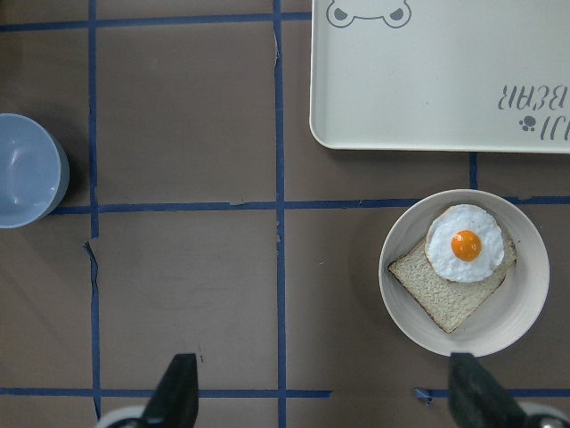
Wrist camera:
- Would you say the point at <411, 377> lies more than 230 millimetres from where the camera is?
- yep
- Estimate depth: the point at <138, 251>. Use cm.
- about 53.1 centimetres
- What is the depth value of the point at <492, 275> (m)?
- about 0.495 metres
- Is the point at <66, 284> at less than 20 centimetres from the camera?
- nope
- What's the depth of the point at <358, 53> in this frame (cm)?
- about 51.8 centimetres
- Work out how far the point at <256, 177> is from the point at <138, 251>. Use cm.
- about 17.9 centimetres
